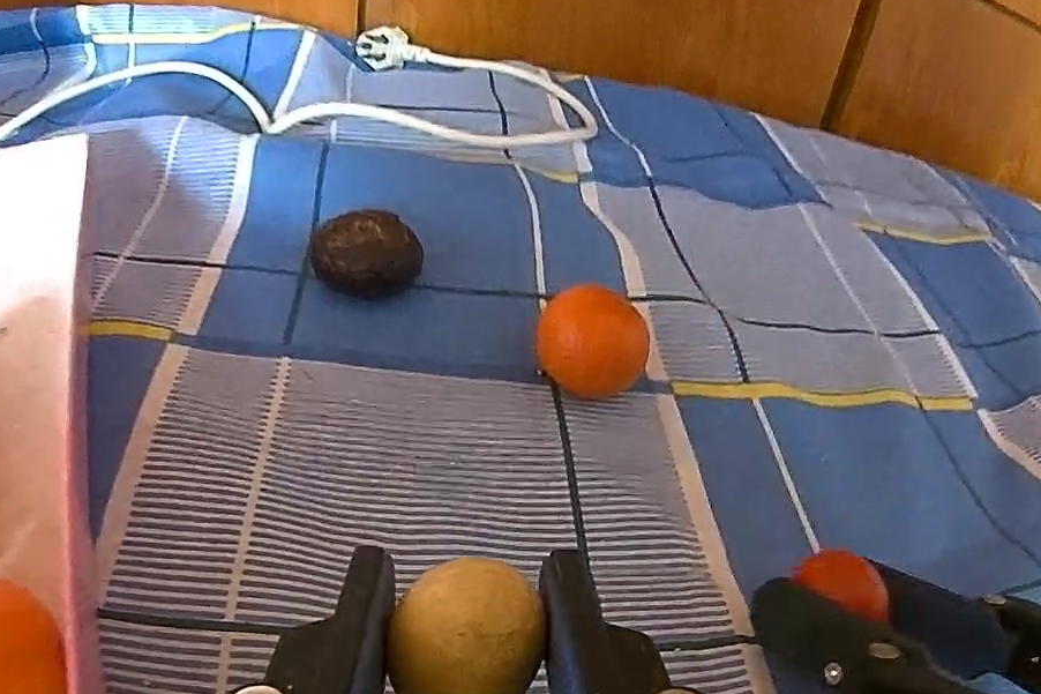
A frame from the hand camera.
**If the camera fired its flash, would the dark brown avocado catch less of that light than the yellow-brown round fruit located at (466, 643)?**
Yes.

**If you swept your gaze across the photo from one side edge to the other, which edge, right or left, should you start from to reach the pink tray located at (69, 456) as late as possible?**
Right.

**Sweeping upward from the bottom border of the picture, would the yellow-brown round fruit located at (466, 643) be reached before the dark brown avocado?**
Yes.

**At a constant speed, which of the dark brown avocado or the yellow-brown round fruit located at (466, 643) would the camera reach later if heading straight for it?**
The dark brown avocado.

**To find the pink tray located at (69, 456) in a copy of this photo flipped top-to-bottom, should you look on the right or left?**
Left.

